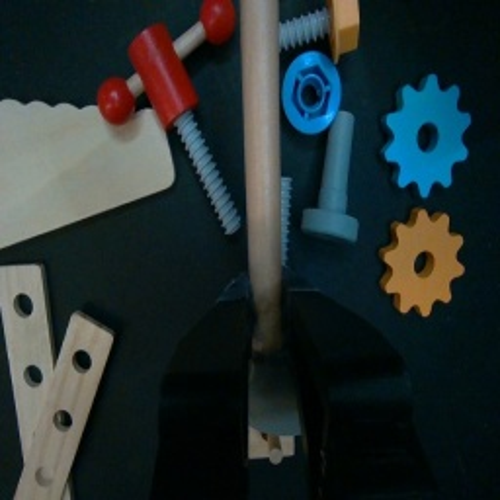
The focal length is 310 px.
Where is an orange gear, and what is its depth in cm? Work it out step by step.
Location: (424, 239)
Edges: (385, 262), (458, 262)
Size in pixels = 458 - 385 = 73 px
Real size ~ 5.0 cm
Distance from the camera = focal length * real size / size in pixels = 310 * 5.0 / 73 = 21.2 cm
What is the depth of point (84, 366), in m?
0.216
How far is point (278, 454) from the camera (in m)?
0.219
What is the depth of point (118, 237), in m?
0.206
